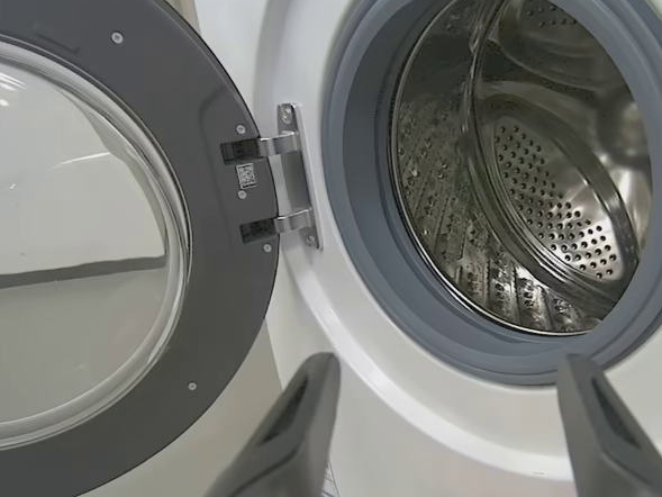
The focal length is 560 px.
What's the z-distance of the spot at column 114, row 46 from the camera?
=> About 46.1 cm
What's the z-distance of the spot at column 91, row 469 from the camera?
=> About 50.2 cm
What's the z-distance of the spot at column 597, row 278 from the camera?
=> About 69.3 cm
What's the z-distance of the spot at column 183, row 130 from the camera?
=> About 49.2 cm
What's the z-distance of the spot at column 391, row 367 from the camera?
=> About 54.7 cm
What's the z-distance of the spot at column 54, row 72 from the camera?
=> About 44.6 cm
